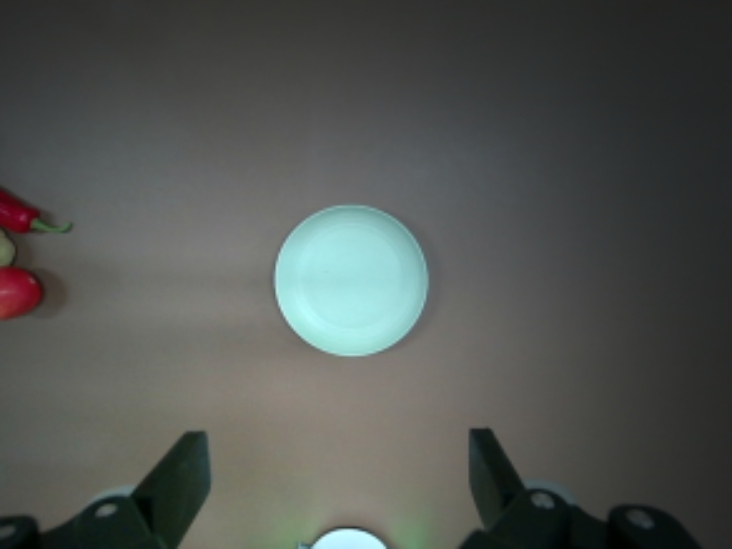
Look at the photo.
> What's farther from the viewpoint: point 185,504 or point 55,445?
point 55,445
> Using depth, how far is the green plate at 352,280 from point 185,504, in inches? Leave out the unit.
21.3
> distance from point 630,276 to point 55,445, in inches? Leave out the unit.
38.2
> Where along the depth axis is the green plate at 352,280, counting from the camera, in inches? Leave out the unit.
26.2
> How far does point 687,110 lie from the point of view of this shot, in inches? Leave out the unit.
24.1
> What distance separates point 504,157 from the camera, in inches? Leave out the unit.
25.0
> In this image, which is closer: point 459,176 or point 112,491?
point 459,176
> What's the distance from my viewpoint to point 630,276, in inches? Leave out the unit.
25.7
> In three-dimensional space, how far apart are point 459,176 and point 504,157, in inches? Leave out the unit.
2.8
